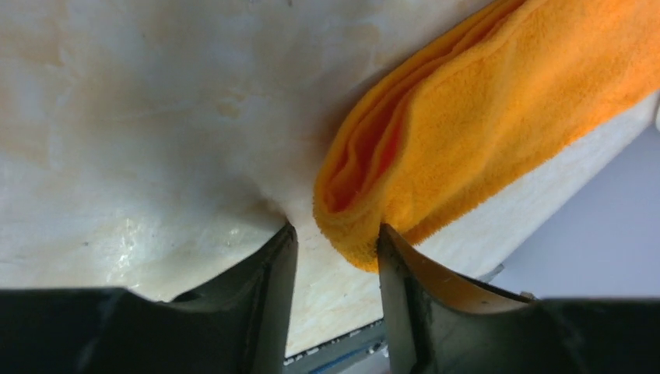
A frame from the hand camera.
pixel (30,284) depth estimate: 9.5 cm
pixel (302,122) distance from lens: 11.2 cm
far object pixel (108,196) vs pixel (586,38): pixel (586,38)
